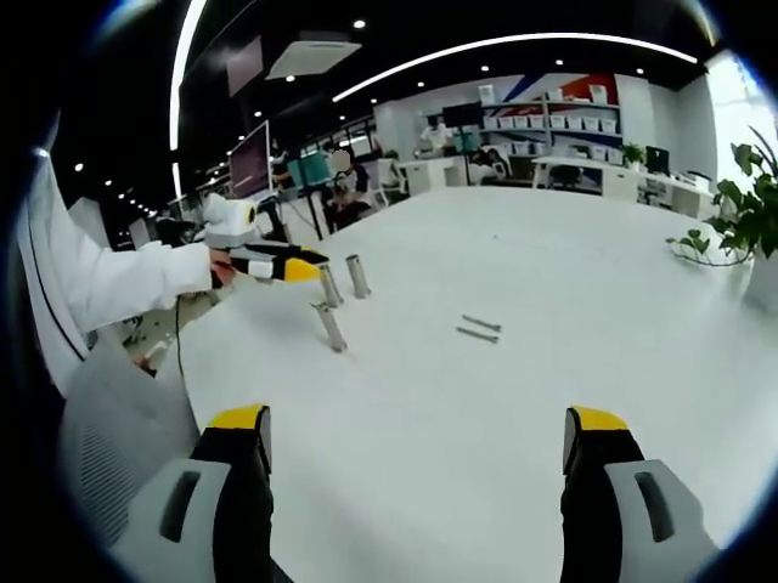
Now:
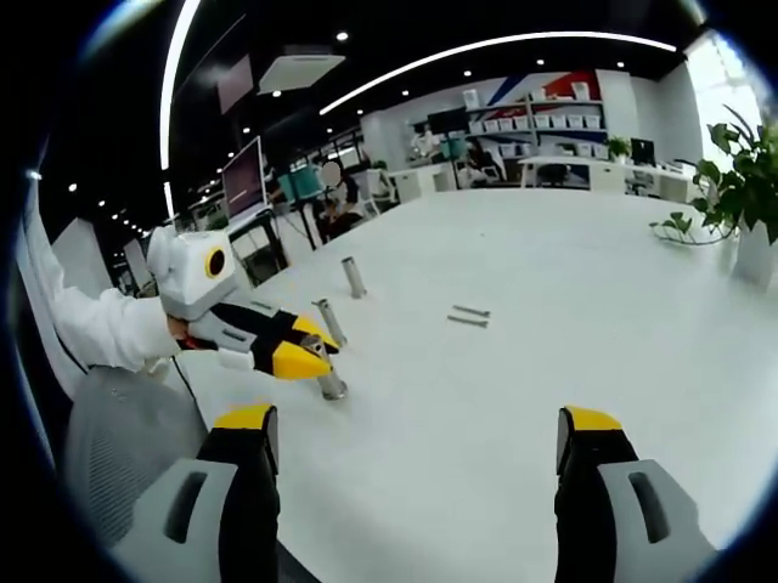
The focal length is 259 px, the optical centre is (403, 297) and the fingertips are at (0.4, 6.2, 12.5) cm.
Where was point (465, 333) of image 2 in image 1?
[474, 346]
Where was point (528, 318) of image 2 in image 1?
[539, 334]
